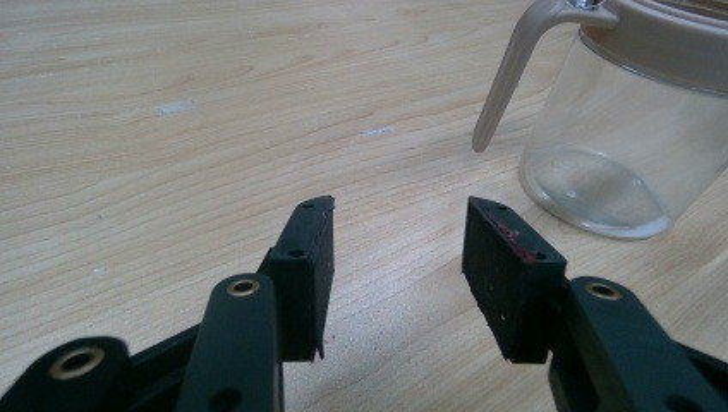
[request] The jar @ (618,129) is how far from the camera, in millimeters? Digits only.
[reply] 148
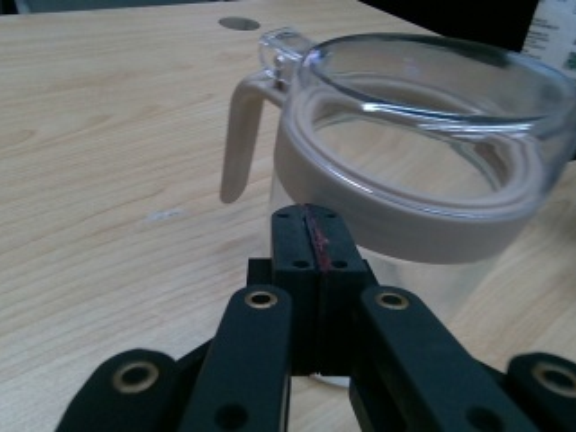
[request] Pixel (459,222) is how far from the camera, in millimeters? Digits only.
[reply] 118
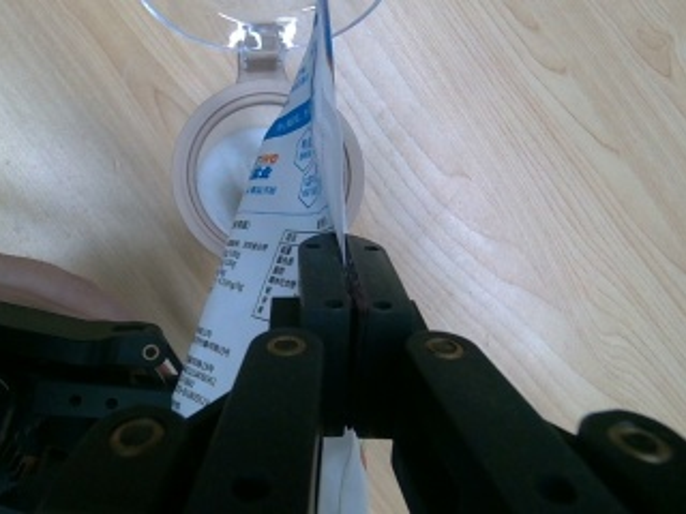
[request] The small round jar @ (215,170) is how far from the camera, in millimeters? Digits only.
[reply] 186
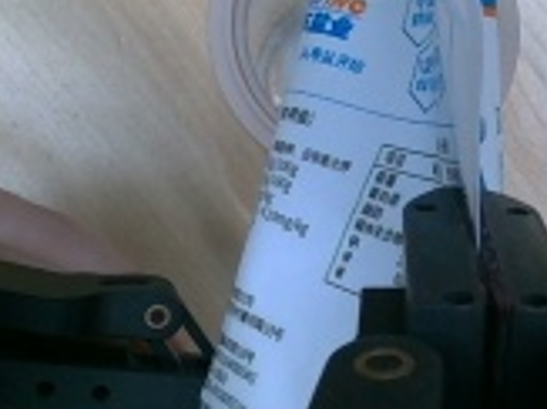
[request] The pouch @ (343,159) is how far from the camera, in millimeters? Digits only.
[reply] 136
